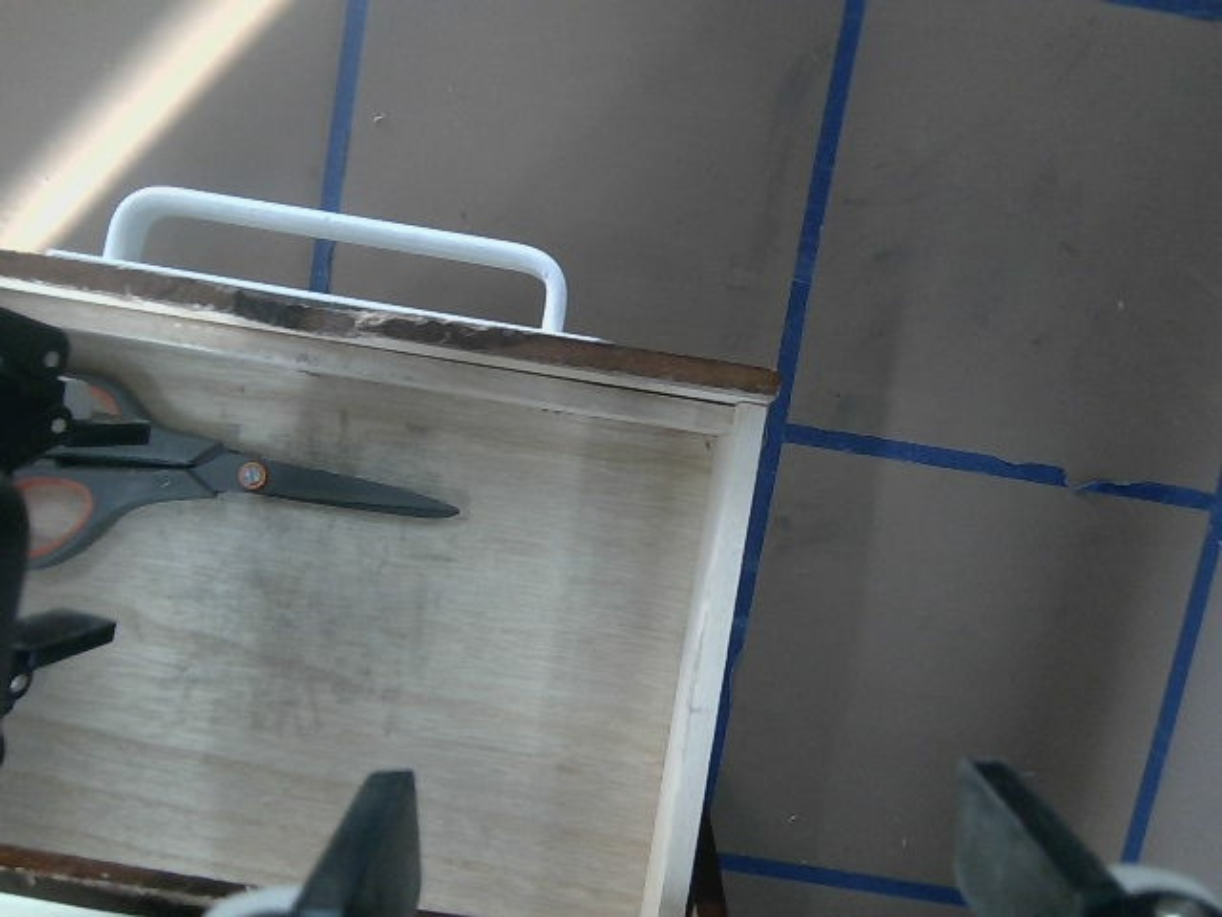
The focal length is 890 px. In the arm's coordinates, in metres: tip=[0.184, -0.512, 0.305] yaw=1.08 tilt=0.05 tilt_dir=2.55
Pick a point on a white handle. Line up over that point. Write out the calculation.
White handle: at (146, 205)
Where the gripper would land: (647, 579)
Offset right in the picture ≈ -0.174 m
Offset up in the picture ≈ 0.144 m
Picture right, in the arm's axes = (cos(yaw), sin(yaw)) = (cos(1.08), sin(1.08)) = (0.471, 0.882)
Picture up, in the arm's axes = (-sin(yaw), cos(yaw)) = (-0.882, 0.471)
Move = offset right × picture right + offset up × picture up = -0.174 × (0.471, 0.882) + 0.144 × (-0.882, 0.471) = (-0.209, -0.086) m
Target = tip + move = (0.184, -0.512) + (-0.209, -0.086) = (-0.025, -0.598) m
Distance to move = √((-0.209)² + (-0.086)²) = 0.226 m
Lined up to begin with (within 0.02 m)? 0.226 ≥ 0.02, so no
